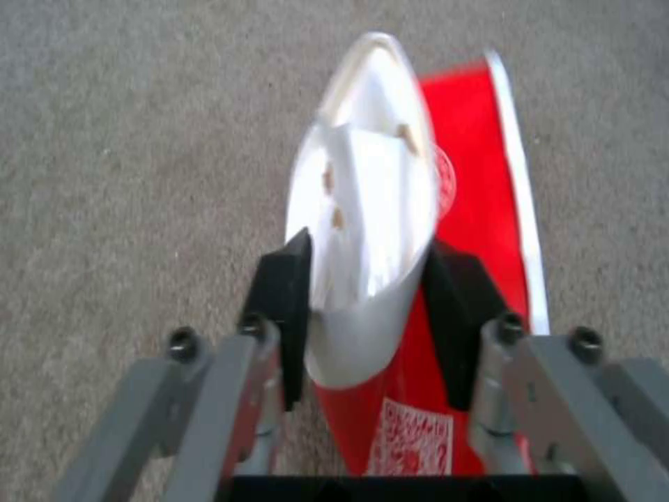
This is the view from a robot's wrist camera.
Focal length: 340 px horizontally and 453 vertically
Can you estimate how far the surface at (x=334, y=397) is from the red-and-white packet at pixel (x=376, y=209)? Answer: 5.3 centimetres.
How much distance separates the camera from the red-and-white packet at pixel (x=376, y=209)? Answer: 11.6 centimetres.
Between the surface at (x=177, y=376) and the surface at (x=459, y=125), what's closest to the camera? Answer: The surface at (x=177, y=376).
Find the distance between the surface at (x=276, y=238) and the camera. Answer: 17.5 centimetres.
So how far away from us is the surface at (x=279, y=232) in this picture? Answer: 17.6 centimetres.
